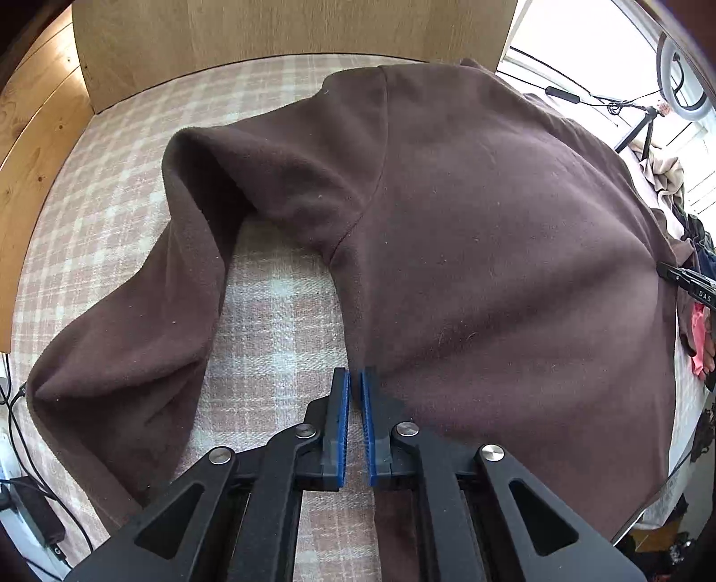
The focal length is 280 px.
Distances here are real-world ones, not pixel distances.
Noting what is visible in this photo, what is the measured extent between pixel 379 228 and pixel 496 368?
0.10 meters

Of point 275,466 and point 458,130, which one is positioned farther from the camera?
point 458,130

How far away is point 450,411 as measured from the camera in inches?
4.73

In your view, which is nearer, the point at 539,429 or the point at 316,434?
the point at 316,434

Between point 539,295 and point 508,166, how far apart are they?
104mm

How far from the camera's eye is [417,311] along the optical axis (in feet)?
0.46

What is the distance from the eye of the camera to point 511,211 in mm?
152

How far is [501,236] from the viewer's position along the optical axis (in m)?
0.15

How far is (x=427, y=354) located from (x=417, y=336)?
10 millimetres

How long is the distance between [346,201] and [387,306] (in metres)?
0.07

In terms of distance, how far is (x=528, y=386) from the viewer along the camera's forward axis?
0.386 feet

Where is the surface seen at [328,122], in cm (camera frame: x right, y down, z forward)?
(-1.8, -12.6, 16.6)

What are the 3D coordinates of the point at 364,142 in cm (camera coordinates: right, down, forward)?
(0.7, -10.8, 16.7)

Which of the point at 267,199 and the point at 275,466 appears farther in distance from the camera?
the point at 267,199

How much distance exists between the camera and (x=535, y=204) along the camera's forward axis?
0.501 ft

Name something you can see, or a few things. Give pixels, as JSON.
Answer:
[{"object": "checked bed cover", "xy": [269, 314]}]

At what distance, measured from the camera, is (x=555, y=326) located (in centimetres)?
12.8

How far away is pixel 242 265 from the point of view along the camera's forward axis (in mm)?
165
